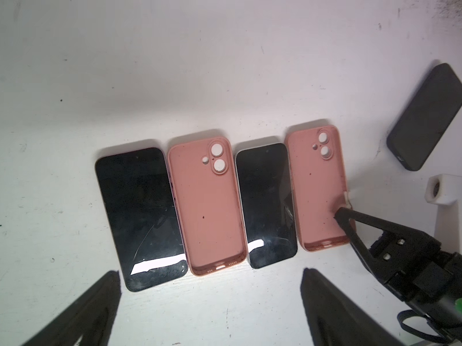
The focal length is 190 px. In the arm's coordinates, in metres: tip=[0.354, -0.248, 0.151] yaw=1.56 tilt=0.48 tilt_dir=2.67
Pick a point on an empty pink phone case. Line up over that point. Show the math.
Empty pink phone case: at (204, 210)
Spot straight below the gripper: (187, 210)
Error right in the picture ≈ 0.021 m
Error up in the picture ≈ -0.001 m
Picture right, in the arm's axes = (cos(yaw), sin(yaw)) = (cos(1.56), sin(1.56)) = (0.011, 1.000)
Picture up, in the arm's axes = (-sin(yaw), cos(yaw)) = (-1.000, 0.011)
Move = error right * picture right + error up * picture up = 0.021 * (0.011, 1.000) + (-0.001) * (-1.000, 0.011) = (0.001, 0.021) m
Goal = tip + move = (0.354, -0.248) + (0.001, 0.021) = (0.355, -0.227) m
Distance to move = sqrt(0.001^2 + 0.021^2) = 0.021 m
Lined up to begin with (within 0.02 m)? 0.021 >= 0.02, so no
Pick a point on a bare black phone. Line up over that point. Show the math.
Bare black phone: at (140, 216)
Spot straight below the gripper: (187, 210)
Error right in the picture ≈ -0.053 m
Error up in the picture ≈ -0.002 m
Picture right, in the arm's axes = (cos(yaw), sin(yaw)) = (cos(1.56), sin(1.56)) = (0.011, 1.000)
Picture up, in the arm's axes = (-sin(yaw), cos(yaw)) = (-1.000, 0.011)
Move = error right * picture right + error up * picture up = -0.053 * (0.011, 1.000) + (-0.002) * (-1.000, 0.011) = (0.001, -0.053) m
Goal = tip + move = (0.354, -0.248) + (0.001, -0.053) = (0.355, -0.301) m
Distance to move = sqrt(0.001^2 + (-0.053)^2) = 0.053 m
Lined up to begin with (within 0.02 m)? 0.053 >= 0.02, so no
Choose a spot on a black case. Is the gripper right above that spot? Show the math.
Black case: at (425, 117)
Spot straight below the gripper: (187, 210)
Error right in the picture ≈ 0.364 m
Error up in the picture ≈ 0.115 m
Picture right, in the arm's axes = (cos(yaw), sin(yaw)) = (cos(1.56), sin(1.56)) = (0.011, 1.000)
Picture up, in the arm's axes = (-sin(yaw), cos(yaw)) = (-1.000, 0.011)
Move = error right * picture right + error up * picture up = 0.364 * (0.011, 1.000) + 0.115 * (-1.000, 0.011) = (-0.111, 0.365) m
Goal = tip + move = (0.354, -0.248) + (-0.111, 0.365) = (0.243, 0.117) m
Distance to move = sqrt((-0.111)^2 + 0.365^2) = 0.382 m
Lined up (within 0.02 m)? 0.382 >= 0.02, so no
